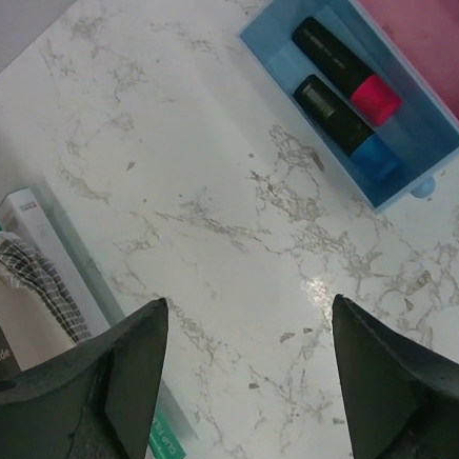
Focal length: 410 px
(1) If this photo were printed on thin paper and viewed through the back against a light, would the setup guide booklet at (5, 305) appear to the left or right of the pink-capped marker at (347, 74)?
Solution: Right
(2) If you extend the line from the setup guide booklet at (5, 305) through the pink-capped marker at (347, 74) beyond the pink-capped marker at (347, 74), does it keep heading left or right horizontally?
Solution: Right
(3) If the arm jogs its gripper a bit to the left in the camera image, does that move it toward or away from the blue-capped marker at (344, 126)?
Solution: Away from
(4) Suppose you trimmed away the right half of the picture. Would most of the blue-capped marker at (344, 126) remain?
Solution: No
